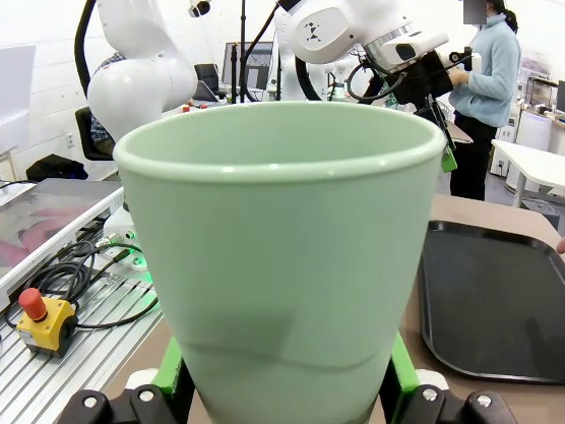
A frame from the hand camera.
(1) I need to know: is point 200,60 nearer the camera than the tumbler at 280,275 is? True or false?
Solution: False.
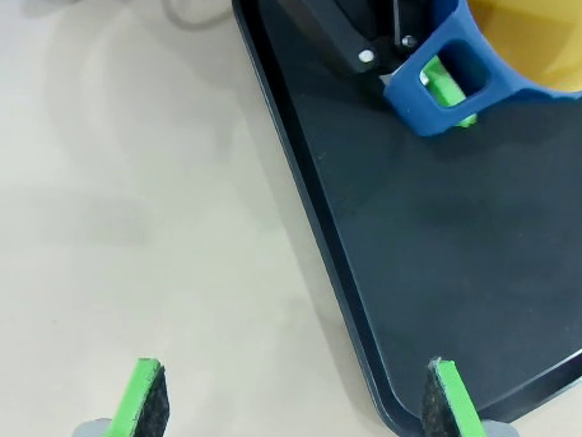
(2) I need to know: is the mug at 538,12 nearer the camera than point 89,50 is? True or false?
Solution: True.
